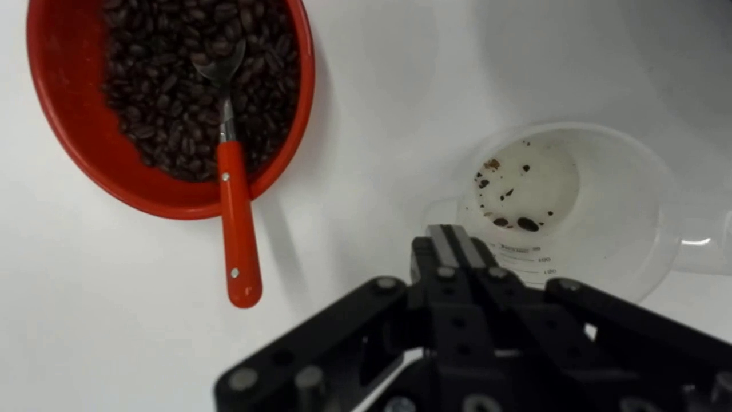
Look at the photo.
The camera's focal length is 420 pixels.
Tell me how far into the scene point (436, 234) sits, measured from the camera.
Answer: about 16.1 centimetres
Work out how far point (226, 202) is from the camera's viewpoint.
Answer: about 21.3 centimetres
how far away is point (66, 335) from the camera in this shot
Answer: about 35.7 centimetres
camera to point (621, 289) distance pls
Answer: about 22.4 centimetres
More than 20 centimetres between the camera and point (97, 304)? True or false?
Answer: true
